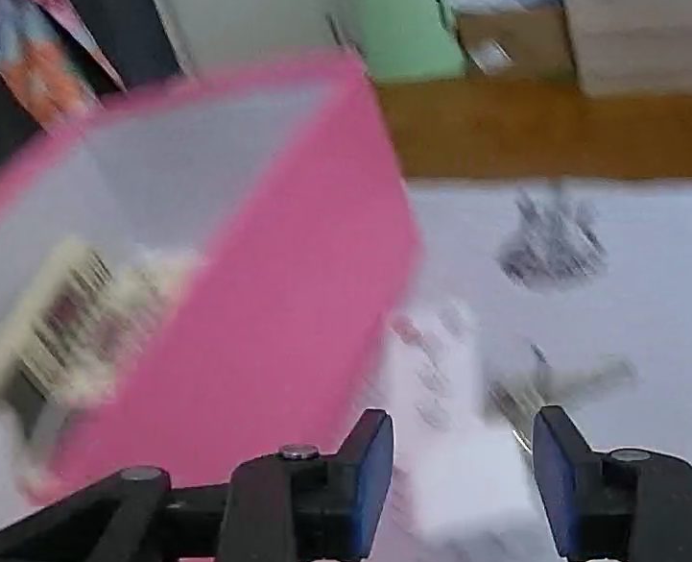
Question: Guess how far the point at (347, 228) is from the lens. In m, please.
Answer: About 0.299 metres

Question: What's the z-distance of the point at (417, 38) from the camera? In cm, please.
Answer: About 234.3 centimetres

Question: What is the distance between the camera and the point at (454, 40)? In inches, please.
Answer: About 89.6 inches

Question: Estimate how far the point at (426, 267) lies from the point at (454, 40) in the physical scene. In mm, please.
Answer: About 2101 millimetres

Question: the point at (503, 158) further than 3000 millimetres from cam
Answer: No

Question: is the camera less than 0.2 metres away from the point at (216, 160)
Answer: No

